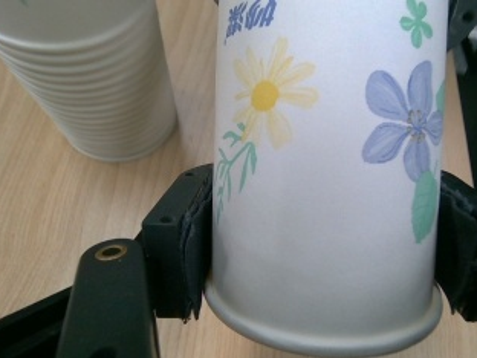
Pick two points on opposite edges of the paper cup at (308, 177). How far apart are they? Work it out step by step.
Physical span ≈ 5.0 cm
Endpoints: (214, 175), (438, 180)
Span in the image = √((438 − 214)² + (180 − 175)²) = 224 px
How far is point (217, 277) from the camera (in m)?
0.08
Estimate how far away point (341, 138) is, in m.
0.06
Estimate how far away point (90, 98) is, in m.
0.15
